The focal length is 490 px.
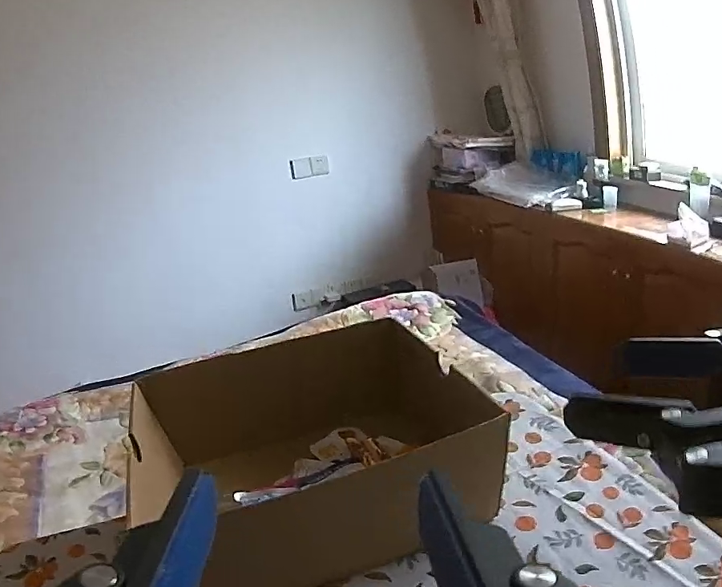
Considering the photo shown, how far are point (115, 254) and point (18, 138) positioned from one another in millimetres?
665

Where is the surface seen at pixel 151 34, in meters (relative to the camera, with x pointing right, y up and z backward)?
(-0.816, 1.089, -1.680)

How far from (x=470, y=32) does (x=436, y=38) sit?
0.745ft

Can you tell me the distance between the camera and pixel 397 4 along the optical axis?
82.22 inches

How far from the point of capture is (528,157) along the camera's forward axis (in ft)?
6.82

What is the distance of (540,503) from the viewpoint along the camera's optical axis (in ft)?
1.41

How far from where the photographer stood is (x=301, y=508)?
1.049ft

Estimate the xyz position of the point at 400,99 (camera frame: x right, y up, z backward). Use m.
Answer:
(0.199, 0.933, -2.229)

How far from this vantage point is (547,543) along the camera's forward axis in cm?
38.1

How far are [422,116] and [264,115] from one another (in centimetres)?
77.8

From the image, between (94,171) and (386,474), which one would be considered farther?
(94,171)

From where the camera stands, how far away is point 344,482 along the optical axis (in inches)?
12.83

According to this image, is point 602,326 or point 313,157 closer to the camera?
point 602,326

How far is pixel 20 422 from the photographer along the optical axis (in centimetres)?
103.7

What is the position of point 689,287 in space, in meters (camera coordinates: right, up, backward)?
(0.965, 0.049, -1.213)

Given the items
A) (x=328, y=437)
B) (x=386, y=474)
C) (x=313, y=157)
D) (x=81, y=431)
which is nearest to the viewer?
(x=386, y=474)

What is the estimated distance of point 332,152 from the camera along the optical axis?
2166mm

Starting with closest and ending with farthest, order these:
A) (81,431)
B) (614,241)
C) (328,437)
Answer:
(328,437), (81,431), (614,241)

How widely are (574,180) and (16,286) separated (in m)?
2.33

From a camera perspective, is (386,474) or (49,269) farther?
(49,269)

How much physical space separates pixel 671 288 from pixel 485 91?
1.55 m

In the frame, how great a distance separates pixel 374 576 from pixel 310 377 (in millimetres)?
244

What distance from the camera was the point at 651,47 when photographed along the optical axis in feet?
5.20
